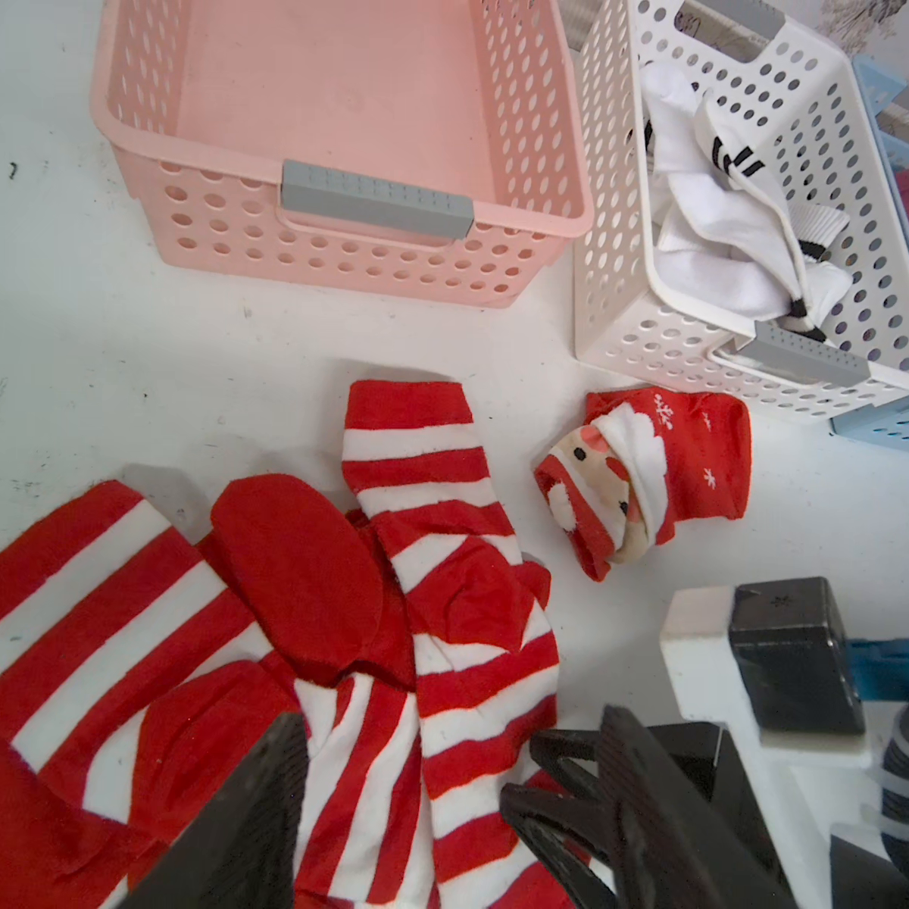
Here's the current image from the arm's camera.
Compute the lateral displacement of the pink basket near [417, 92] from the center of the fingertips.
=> Should be 2.7 centimetres left.
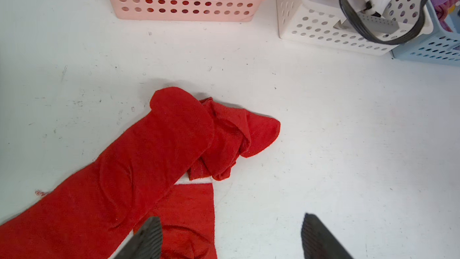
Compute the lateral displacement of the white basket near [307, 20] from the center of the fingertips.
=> Should be 10.1 centimetres right.
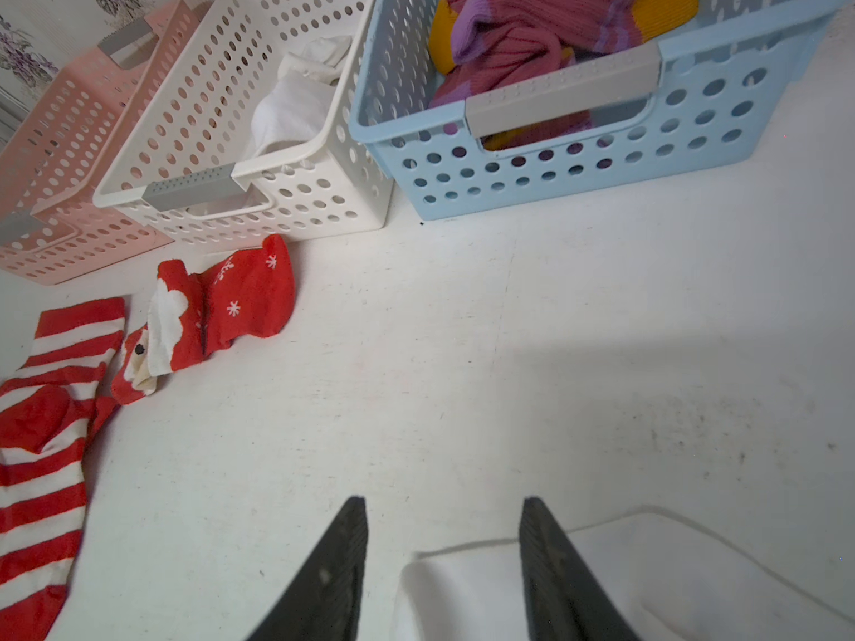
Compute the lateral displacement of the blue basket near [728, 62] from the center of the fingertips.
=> Should be 11.7 centimetres right.
